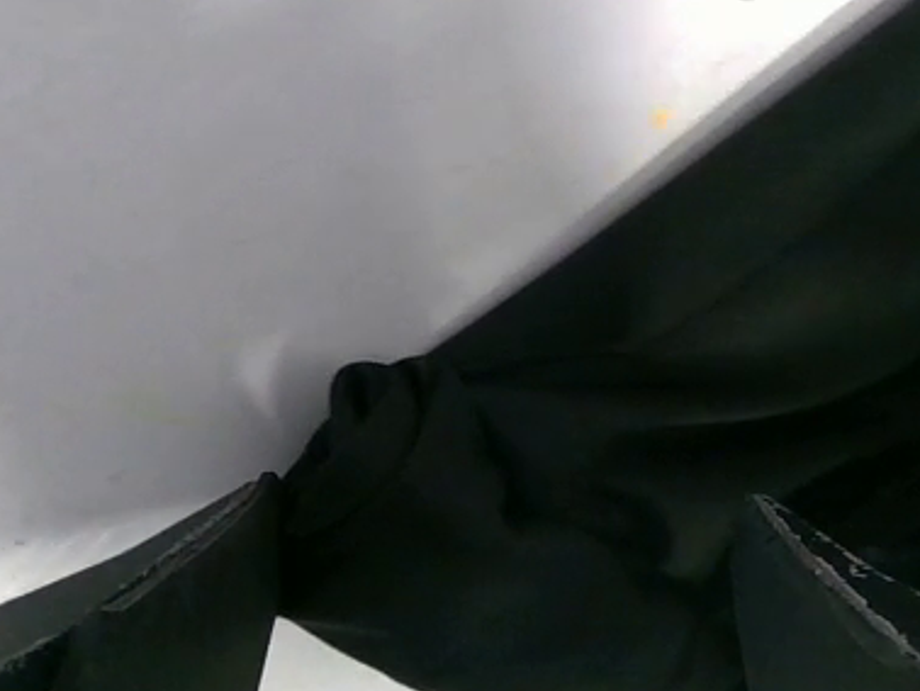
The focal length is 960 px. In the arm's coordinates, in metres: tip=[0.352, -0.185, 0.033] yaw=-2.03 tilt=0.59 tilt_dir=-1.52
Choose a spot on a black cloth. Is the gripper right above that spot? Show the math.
Black cloth: pixel (514, 507)
Going straight down, the gripper lands at: (463, 454)
Error right in the picture ≈ 0.009 m
Error up in the picture ≈ -0.016 m
Picture right, in the arm's axes = (cos(yaw), sin(yaw)) = (cos(-2.03), sin(-2.03)) = (-0.443, -0.896)
Picture up, in the arm's axes = (-sin(yaw), cos(yaw)) = (0.896, -0.443)
Move = error right * picture right + error up * picture up = 0.009 * (-0.443, -0.896) + (-0.016) * (0.896, -0.443) = (-0.018, -0.001) m
New position = tip + move = (0.352, -0.185) + (-0.018, -0.001) = (0.334, -0.186) m
Length of the move = sqrt((-0.018)^2 + (-0.001)^2) = 0.018 m
Lined up (within 0.02 m)? 0.018 < 0.02, so yes
